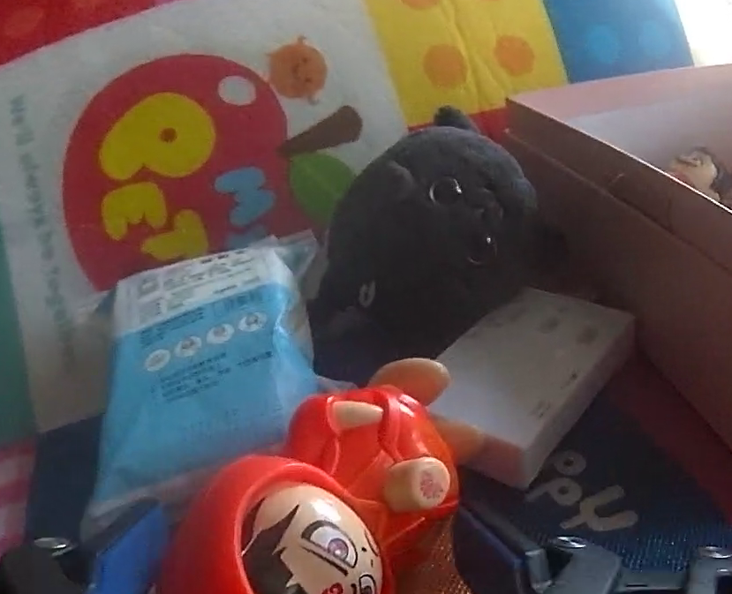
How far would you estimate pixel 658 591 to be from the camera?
84mm

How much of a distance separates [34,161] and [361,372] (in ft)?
0.608

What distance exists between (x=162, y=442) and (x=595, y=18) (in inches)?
12.54

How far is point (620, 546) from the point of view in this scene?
6.00 inches

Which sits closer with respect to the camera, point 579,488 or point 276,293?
point 579,488

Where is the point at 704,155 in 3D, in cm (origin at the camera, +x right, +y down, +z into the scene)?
(16.3, -7.0, 28.3)

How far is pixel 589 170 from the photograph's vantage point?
22.4 cm

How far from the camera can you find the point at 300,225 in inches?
11.76

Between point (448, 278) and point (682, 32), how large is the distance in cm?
27.0

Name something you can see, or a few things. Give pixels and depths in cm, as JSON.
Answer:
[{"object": "red hooded figurine", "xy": [304, 563], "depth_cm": 11.9}, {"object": "black plush", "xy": [427, 228], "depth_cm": 20.9}]

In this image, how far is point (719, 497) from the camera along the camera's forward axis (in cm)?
15.7

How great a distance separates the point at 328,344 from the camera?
0.844 ft

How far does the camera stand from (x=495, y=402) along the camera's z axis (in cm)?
18.4

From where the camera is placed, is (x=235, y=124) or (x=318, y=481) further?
(x=235, y=124)

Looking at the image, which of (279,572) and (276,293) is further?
(276,293)

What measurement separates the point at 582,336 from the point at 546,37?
199 mm

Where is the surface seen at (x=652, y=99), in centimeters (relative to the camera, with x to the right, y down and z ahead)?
(14.2, -9.9, 29.4)

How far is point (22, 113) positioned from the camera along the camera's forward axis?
11.18 inches
